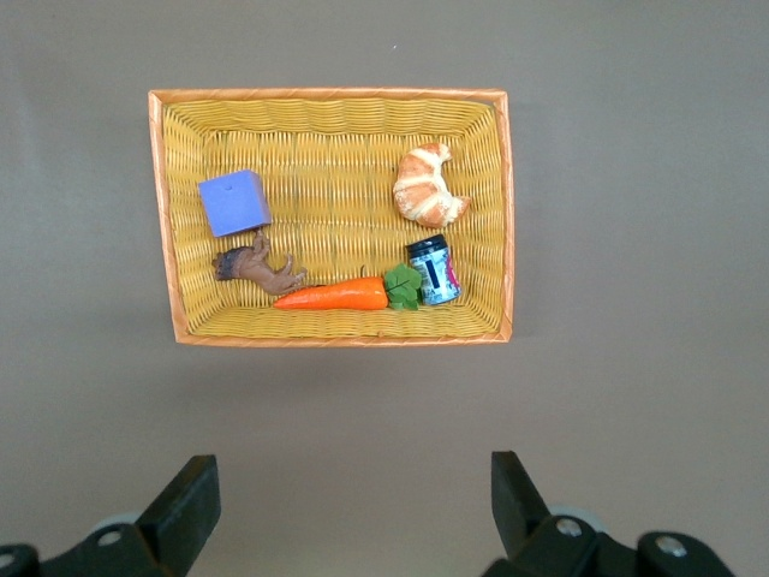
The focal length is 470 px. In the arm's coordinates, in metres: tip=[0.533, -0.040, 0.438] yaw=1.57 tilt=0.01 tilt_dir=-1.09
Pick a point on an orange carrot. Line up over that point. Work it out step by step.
Orange carrot: at (364, 293)
Going straight down, the gripper lands at: (378, 300)
Offset right in the image ≈ -0.017 m
Offset up in the image ≈ 0.008 m
Image right, in the arm's axes = (cos(yaw), sin(yaw)) = (cos(1.57), sin(1.57)) = (0.001, 1.000)
Image up, in the arm's axes = (-sin(yaw), cos(yaw)) = (-1.000, 0.001)
Move = offset right × image right + offset up × image up = -0.017 × (0.001, 1.000) + 0.008 × (-1.000, 0.001) = (-0.008, -0.017) m
Target = tip + move = (0.533, -0.040) + (-0.008, -0.017) = (0.525, -0.057) m
Distance to move = √((-0.008)² + (-0.017)²) = 0.019 m
Lined up already (within 0.02 m)? 0.019 < 0.02, so yes
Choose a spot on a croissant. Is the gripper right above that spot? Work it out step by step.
Croissant: at (425, 201)
Going straight down, the gripper lands at: (378, 300)
Offset right in the image ≈ 0.056 m
Offset up in the image ≈ 0.115 m
Image right, in the arm's axes = (cos(yaw), sin(yaw)) = (cos(1.57), sin(1.57)) = (0.001, 1.000)
Image up, in the arm's axes = (-sin(yaw), cos(yaw)) = (-1.000, 0.001)
Move = offset right × image right + offset up × image up = 0.056 × (0.001, 1.000) + 0.115 × (-1.000, 0.001) = (-0.115, 0.056) m
Target = tip + move = (0.533, -0.040) + (-0.115, 0.056) = (0.418, 0.016) m
Distance to move = √((-0.115)² + 0.056²) = 0.128 m
Lined up (within 0.02 m)? 0.128 ≥ 0.02, so no
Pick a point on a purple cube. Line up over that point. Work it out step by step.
Purple cube: at (233, 197)
Going straight down, the gripper lands at: (378, 300)
Offset right in the image ≈ -0.156 m
Offset up in the image ≈ 0.121 m
Image right, in the arm's axes = (cos(yaw), sin(yaw)) = (cos(1.57), sin(1.57)) = (0.001, 1.000)
Image up, in the arm's axes = (-sin(yaw), cos(yaw)) = (-1.000, 0.001)
Move = offset right × image right + offset up × image up = -0.156 × (0.001, 1.000) + 0.121 × (-1.000, 0.001) = (-0.121, -0.156) m
Target = tip + move = (0.533, -0.040) + (-0.121, -0.156) = (0.412, -0.196) m
Distance to move = √((-0.121)² + (-0.156)²) = 0.197 m
Lined up already (within 0.02 m)? 0.197 ≥ 0.02, so no
